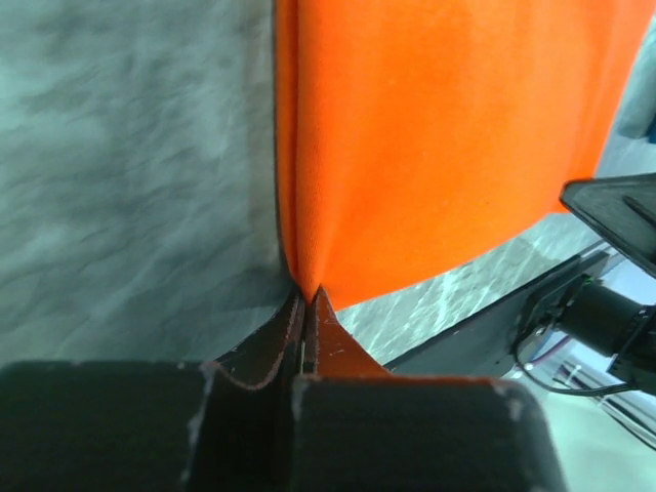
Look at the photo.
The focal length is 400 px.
**Taking 50 mm as the threshold, is the spot at pixel (267, 185) beyond it from the camera?
A) No
B) Yes**
B

**Say the depth of the spot at pixel (361, 280).
A) 24 mm
B) 46 mm
C) 87 mm
D) 166 mm**
D

**What's the as-the-crow-flies distance from the spot at pixel (267, 185) to the spot at pixel (302, 92)?
A) 58 mm
B) 120 mm
C) 28 mm**
C

**I'm wondering how far the spot at pixel (590, 246) is from the spot at pixel (361, 280).
A) 240 mm
B) 381 mm**
B

